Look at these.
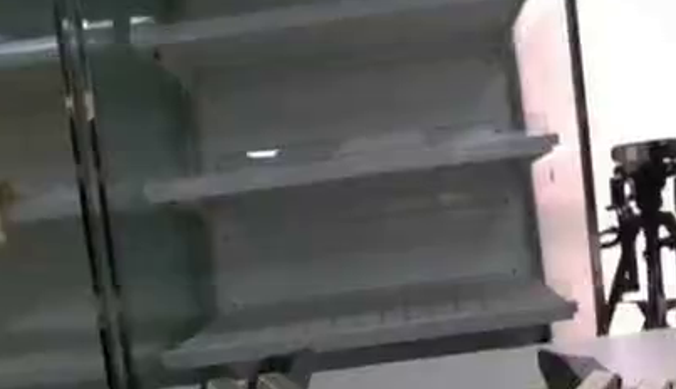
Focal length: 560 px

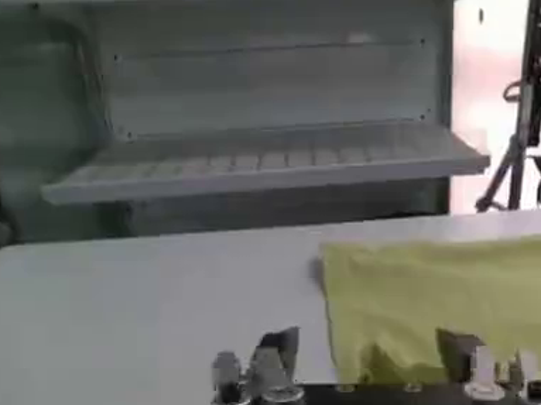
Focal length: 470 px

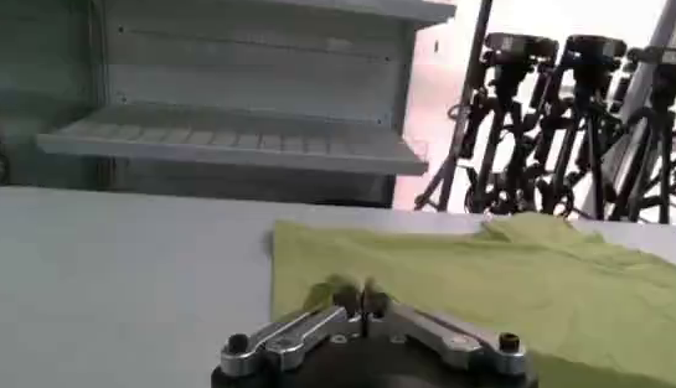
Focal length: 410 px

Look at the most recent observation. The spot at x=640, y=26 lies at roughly 158 cm from the camera.
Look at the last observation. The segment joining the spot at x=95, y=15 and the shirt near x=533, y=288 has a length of 125 cm.
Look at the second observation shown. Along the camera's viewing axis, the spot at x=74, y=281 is 46 cm out.
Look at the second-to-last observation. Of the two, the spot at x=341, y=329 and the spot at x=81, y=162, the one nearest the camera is the spot at x=341, y=329.
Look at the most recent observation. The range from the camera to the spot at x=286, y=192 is 135 cm.
